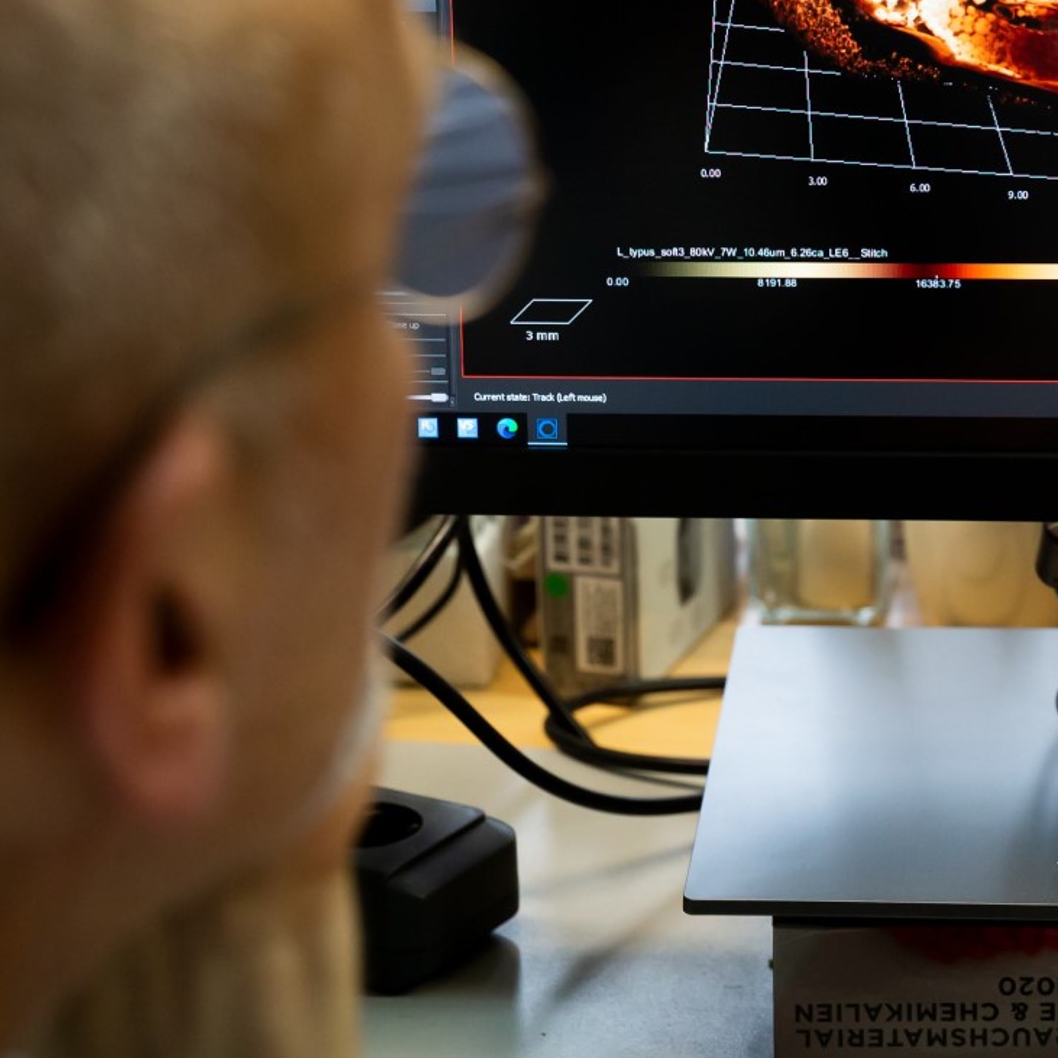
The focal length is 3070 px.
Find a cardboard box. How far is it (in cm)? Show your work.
Pixel: (631, 594)
Endpoints: (542, 641), (734, 542)
Span in the image = √((734 - 542)² + (641 - 542)²) = 216 px
Real span ≈ 7.9 cm
Depth = focal length × real span / span in the image = 3070 × 7.9 / 216 = 112.3 cm
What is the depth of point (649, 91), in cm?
91.5
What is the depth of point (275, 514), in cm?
53.0
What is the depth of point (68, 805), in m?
0.517
